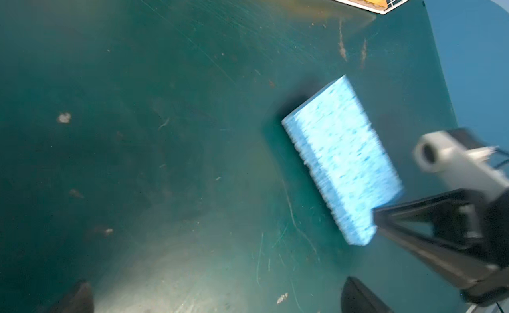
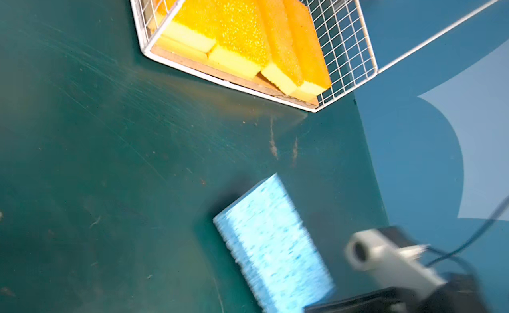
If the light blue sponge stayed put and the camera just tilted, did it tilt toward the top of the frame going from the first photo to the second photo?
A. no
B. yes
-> B
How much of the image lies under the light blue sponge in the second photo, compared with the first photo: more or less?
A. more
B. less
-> B
